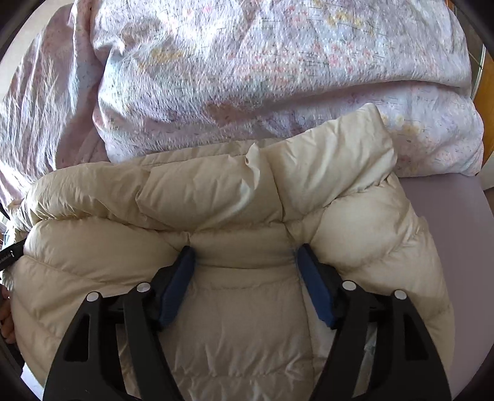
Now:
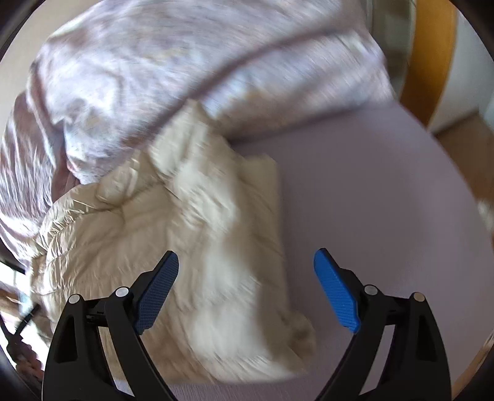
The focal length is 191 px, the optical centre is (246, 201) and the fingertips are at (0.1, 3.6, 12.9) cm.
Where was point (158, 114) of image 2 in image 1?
[295, 88]
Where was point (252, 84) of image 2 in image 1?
[408, 112]
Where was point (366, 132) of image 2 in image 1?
[459, 199]
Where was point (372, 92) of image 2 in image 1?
[472, 164]
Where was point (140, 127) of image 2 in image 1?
[254, 95]
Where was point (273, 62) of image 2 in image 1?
[430, 98]
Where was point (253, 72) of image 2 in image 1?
[412, 99]
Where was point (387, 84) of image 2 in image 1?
[481, 161]
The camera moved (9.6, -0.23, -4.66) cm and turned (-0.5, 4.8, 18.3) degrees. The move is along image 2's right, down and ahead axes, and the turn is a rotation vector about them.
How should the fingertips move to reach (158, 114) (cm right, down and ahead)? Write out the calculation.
Match in image 1: (295, 88)
Lens distortion: too large to triangulate
Depth by eye ≈ 17.8 cm
Right of the camera ≈ -9.7 cm
Down from the camera ≈ -9.5 cm
From the fingertips = (right, down, depth) − fingertips = (-9.7, -9.5, 17.8) − (0.1, 3.6, 12.9) = (-9.8, -13.1, 4.9) cm
Between the fingers? no
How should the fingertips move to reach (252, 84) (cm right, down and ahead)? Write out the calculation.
Match in image 1: (408, 112)
Lens distortion: too large to triangulate
Depth by eye ≈ 16.3 cm
Right of the camera ≈ 0.6 cm
Down from the camera ≈ -11.5 cm
From the fingertips = (right, down, depth) − fingertips = (0.6, -11.5, 16.3) − (0.1, 3.6, 12.9) = (0.5, -15.1, 3.4) cm
Between the fingers? no
